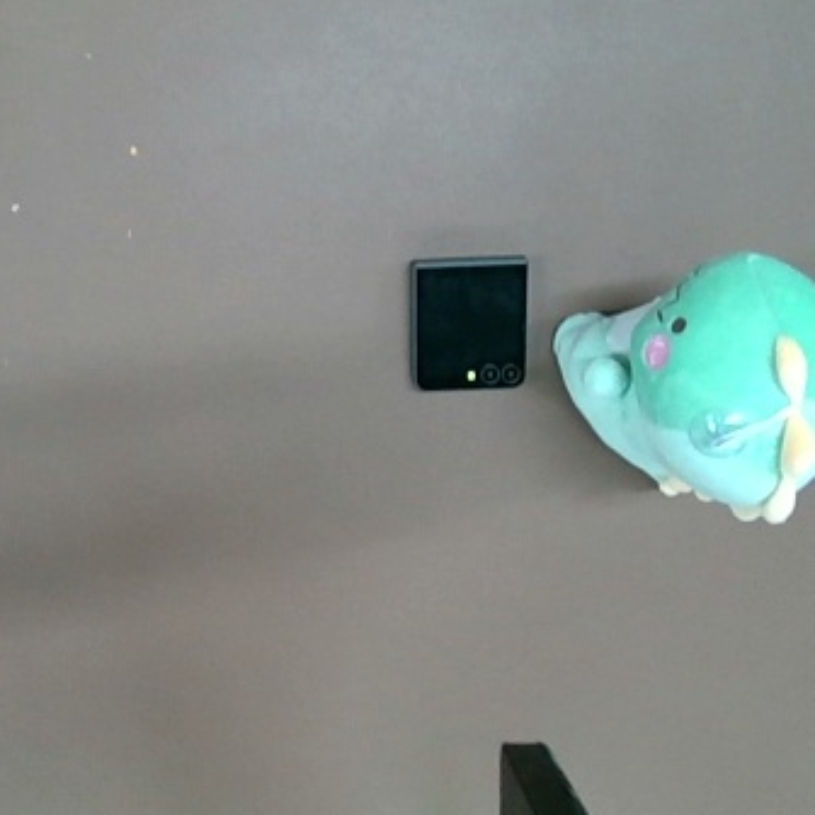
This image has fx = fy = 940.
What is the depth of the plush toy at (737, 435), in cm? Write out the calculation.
Physical size ≈ 12.4 cm
Edge pixels: (680, 287), (771, 522)
Size in pixels = √((771 − 680)² + (522 − 287)²) = 252 px
Distance from the camera = focal length × physical size / size in pixels = 940 × 12.4 / 252 = 46.3 cm
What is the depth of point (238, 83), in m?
0.568
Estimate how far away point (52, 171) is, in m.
0.581
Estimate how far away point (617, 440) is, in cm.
54.6
